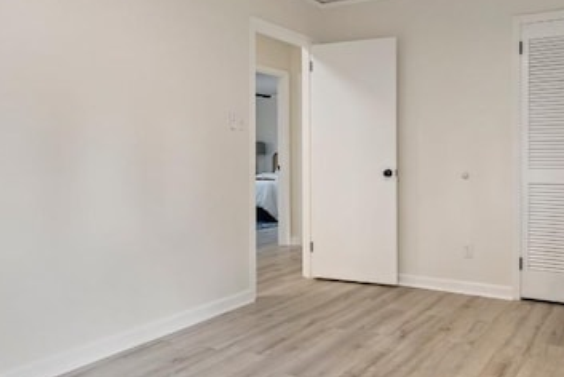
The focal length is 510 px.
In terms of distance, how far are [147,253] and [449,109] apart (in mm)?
2587

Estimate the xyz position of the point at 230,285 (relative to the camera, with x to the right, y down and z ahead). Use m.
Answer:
(-0.36, 0.71, 3.89)

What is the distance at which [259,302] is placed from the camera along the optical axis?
4.06m

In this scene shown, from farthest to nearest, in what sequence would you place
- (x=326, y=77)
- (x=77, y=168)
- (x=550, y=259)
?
(x=326, y=77) > (x=550, y=259) > (x=77, y=168)

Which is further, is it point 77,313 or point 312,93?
point 312,93

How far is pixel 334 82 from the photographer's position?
4.56m

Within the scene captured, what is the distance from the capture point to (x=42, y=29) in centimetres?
272

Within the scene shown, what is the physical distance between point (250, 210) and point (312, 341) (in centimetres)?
123

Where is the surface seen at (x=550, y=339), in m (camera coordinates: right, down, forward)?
(1.66, 0.94, 2.98)

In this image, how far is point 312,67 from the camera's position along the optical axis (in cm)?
467

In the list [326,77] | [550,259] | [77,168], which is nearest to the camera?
[77,168]

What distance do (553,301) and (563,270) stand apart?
25 cm

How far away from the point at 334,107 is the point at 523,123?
165 centimetres

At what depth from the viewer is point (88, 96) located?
294cm

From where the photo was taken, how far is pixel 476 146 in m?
3.96

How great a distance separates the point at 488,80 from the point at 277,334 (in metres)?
2.53

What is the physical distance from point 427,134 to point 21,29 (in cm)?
298

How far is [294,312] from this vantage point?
3.78 m

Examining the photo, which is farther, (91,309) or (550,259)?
(550,259)

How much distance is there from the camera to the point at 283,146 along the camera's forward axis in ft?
21.2

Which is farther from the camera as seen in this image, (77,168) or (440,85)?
(440,85)

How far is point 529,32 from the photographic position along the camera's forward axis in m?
3.65

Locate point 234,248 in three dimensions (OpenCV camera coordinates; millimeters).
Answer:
(-340, 444, 3912)
